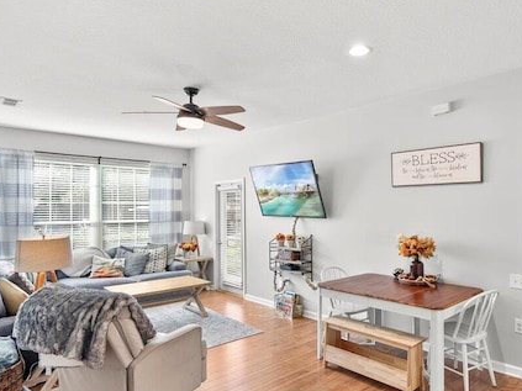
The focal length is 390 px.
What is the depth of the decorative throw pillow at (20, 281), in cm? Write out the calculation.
Endpoints: (11, 273), (34, 290)
Physical size ≈ 30.0 cm
Size in pixels = √((34 - 11)² + (290 - 273)²) = 29 px
Depth = focal length · physical size / size in pixels = 390 · 30.0 / 29 = 403.4 cm
